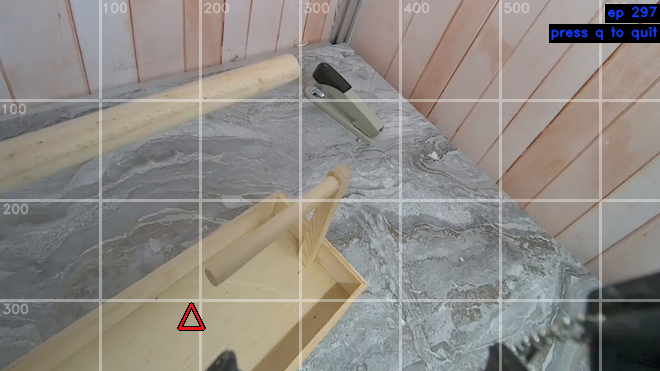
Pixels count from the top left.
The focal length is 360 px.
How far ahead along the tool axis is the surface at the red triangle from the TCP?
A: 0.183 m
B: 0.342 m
A: 0.183 m
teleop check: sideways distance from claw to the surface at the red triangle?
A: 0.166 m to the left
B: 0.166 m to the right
A: 0.166 m to the left
